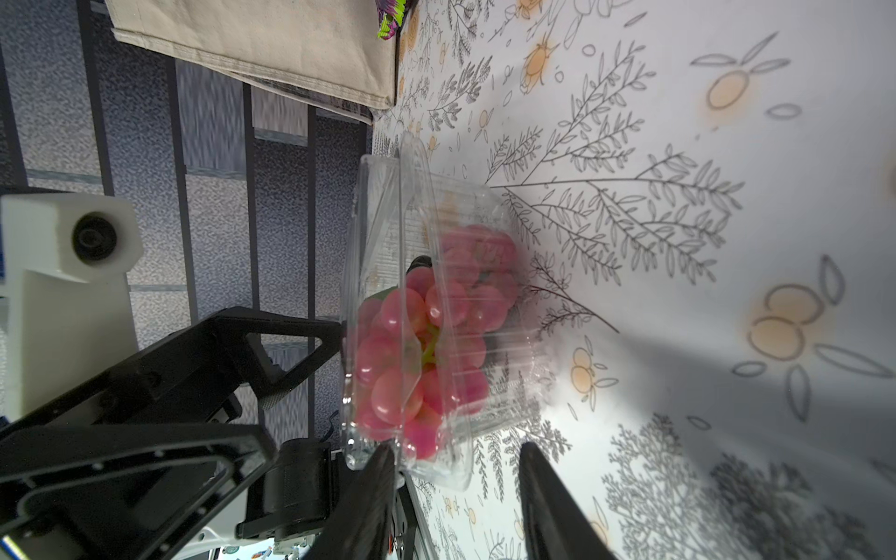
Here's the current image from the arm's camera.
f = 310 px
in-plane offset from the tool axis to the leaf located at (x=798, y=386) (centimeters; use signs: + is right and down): [7.6, -3.8]
